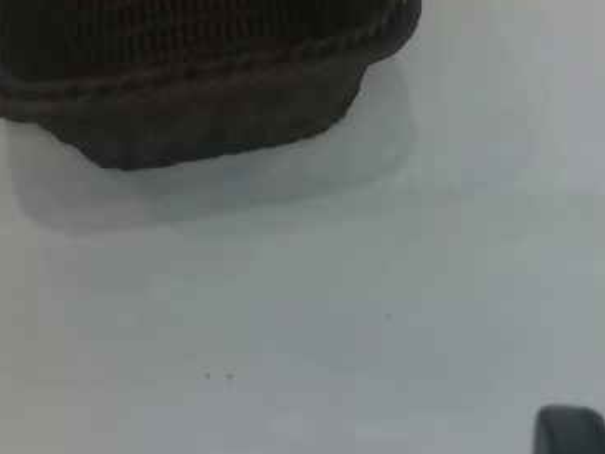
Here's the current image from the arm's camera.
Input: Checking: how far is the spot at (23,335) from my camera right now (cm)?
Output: 46.7 centimeters
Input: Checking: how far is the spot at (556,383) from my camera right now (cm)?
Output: 45.9 centimeters
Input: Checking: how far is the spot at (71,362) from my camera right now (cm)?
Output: 46.0 centimeters
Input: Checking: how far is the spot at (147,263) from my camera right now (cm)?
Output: 48.7 centimeters
